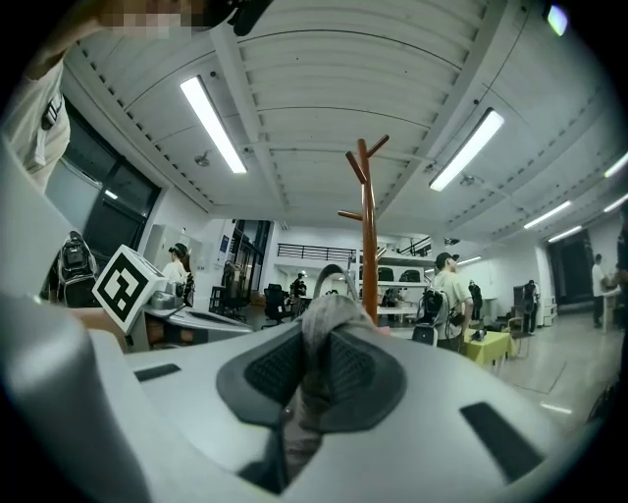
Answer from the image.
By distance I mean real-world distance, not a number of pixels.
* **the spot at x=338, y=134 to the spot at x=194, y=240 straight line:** 2.8 m
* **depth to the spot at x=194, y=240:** 2.2 m
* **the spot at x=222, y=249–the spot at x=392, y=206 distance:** 4.1 m
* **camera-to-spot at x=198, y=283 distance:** 2.4 m
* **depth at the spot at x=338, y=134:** 1.4 m
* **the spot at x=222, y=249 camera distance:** 3.6 m
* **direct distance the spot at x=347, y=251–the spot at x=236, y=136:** 3.8 m
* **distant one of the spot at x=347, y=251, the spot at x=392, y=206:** the spot at x=347, y=251
